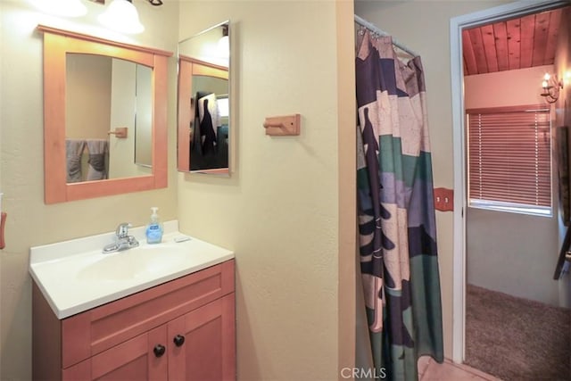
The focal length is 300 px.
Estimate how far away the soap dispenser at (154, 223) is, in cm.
160.0
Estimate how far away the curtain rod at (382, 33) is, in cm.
129.5
